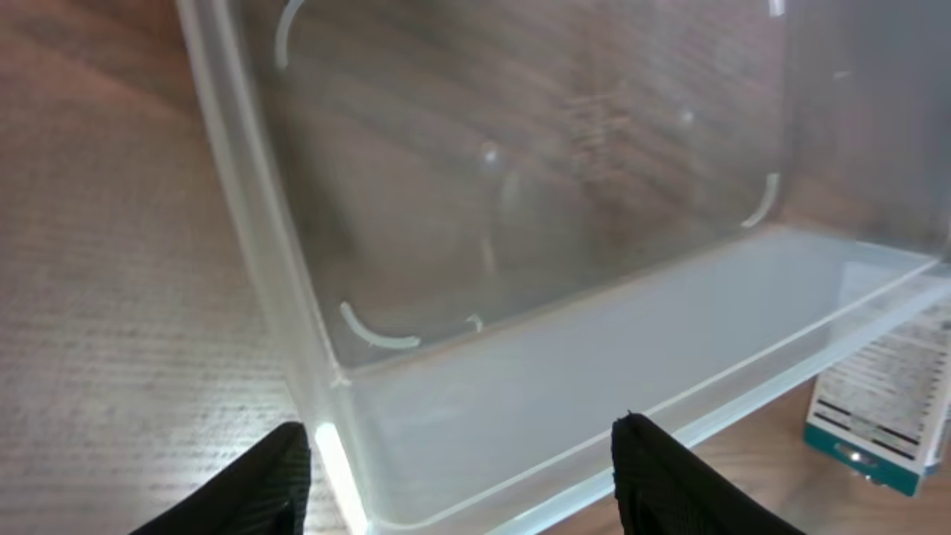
Compared with the fingertips, the container located at (580,198) sits off to the side by 5.1 cm to the right.
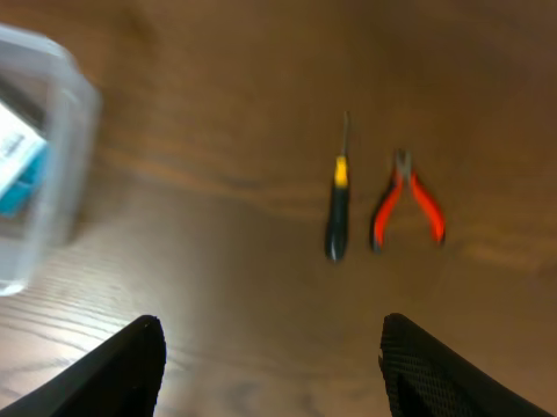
Compared with the fingertips, the screwdriver located at (337,226) sits off to the side by 6.9 cm to the right.
